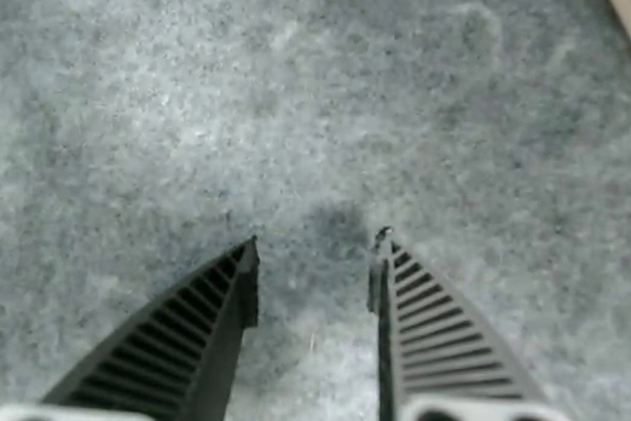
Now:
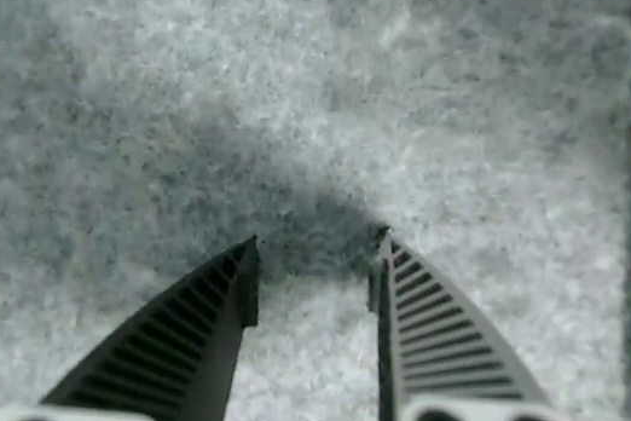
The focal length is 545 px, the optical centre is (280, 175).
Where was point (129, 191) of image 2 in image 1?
[97, 213]
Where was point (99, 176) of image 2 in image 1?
[73, 206]
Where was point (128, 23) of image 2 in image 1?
[89, 81]
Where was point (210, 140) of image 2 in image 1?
[158, 161]
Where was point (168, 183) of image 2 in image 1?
[127, 202]
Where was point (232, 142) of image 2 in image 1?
[176, 159]
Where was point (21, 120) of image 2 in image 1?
[12, 171]
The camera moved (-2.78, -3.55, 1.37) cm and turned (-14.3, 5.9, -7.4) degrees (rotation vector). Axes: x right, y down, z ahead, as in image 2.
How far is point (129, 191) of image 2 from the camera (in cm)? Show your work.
In image 1: (97, 213)
Lens distortion: small
Without the rotation = (97, 213) rotated by (14.3, -5.9, 7.4) degrees = (33, 45)
Parallax in y = 45 - 191 = -146 px
Pixels from centre = 45 - 175 = -130 px
Depth = (focal length * move down - pixels from centre * move ahead) / parallax = (545 * (-3.55) - (-130) * 1.37) / (-146) = (-1934.75 - (-178.1)) / (-146) = -1756.65 / (-146) = 12.0 cm
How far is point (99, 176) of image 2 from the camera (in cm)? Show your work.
In image 1: (73, 206)
Lens distortion: small
Without the rotation = (73, 206) rotated by (14.3, -5.9, 7.4) degrees = (7, 34)
Parallax in y = 34 - 176 = -142 px
Pixels from centre = 34 - 175 = -141 px
Depth = (focal length * move down - pixels from centre * move ahead) / parallax = (545 * (-3.55) - (-141) * 1.37) / (-142) = (-1934.75 - (-193.17)) / (-142) = -1741.58 / (-142) = 12.3 cm
